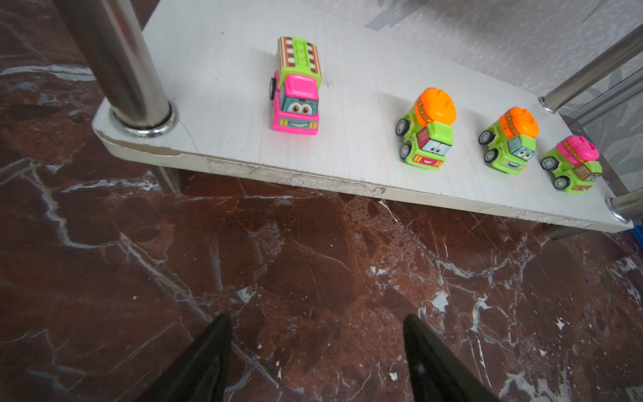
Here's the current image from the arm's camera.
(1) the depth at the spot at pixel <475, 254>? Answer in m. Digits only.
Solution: 0.249
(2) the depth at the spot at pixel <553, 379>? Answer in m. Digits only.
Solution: 0.211
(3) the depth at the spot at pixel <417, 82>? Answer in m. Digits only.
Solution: 0.238
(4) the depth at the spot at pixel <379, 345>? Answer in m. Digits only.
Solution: 0.175
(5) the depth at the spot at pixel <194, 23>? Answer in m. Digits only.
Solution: 0.168
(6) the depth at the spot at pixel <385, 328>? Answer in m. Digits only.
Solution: 0.182
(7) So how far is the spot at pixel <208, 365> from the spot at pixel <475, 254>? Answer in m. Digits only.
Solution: 0.271
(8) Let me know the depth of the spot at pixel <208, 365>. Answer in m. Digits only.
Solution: 0.077
